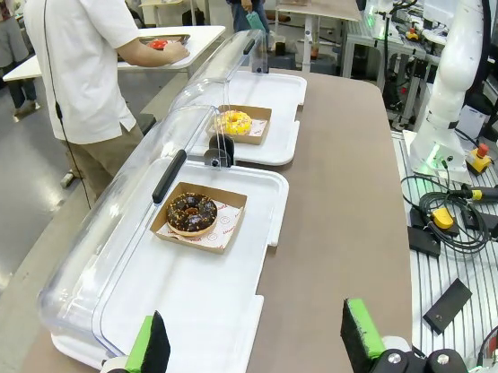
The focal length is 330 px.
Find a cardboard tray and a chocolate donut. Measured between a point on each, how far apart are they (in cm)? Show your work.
Cardboard tray: pixel (238, 201), depth ≈ 60.8 cm
Chocolate donut: pixel (192, 212), depth ≈ 57.8 cm
Offset in the image plane ≈ 8.6 cm
Depth offset = 60.8 − 57.8 = 3.0 cm
Distance = √(offset in the image plane² + depth offset²) = √(8.6² + 3.0²) = 9.1 cm
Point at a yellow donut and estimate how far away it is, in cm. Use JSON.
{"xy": [236, 121], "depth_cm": 77.9}
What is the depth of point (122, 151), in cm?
107.8
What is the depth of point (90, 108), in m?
0.91
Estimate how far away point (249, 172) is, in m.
0.66
